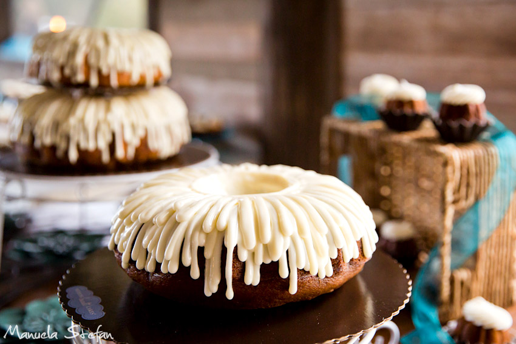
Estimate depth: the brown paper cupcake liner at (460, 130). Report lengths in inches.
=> 43.7 in
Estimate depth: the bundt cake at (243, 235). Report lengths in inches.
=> 30.0 in
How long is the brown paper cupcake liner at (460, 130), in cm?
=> 7.5 cm
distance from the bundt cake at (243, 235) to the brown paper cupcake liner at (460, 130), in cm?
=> 46.4 cm
